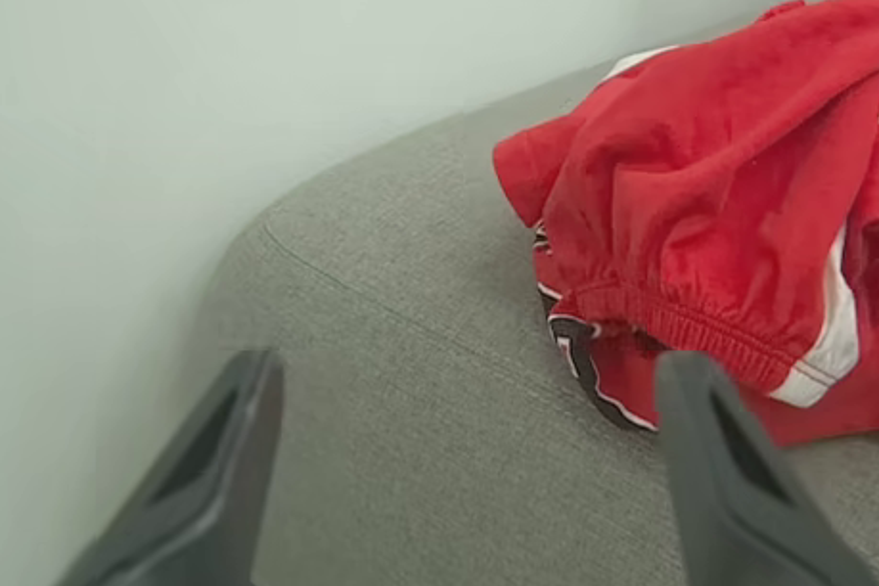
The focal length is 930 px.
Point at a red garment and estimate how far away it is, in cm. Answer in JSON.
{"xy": [732, 196], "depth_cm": 31.4}
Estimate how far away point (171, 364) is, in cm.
59.1
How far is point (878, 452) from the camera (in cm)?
37.0
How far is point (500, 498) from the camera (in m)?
0.406
